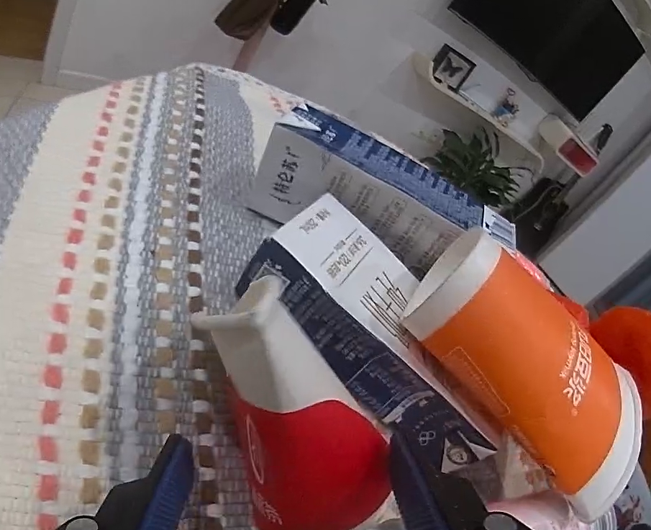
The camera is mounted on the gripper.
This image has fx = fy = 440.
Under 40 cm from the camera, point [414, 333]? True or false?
True.
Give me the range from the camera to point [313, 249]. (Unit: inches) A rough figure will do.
Maybe 7 in.
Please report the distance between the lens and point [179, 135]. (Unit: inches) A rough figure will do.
Roughly 9 in from the viewpoint.
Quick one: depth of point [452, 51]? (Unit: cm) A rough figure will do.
That's 171 cm.
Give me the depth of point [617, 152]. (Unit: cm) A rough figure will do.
About 233 cm.
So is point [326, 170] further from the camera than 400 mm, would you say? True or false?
False.
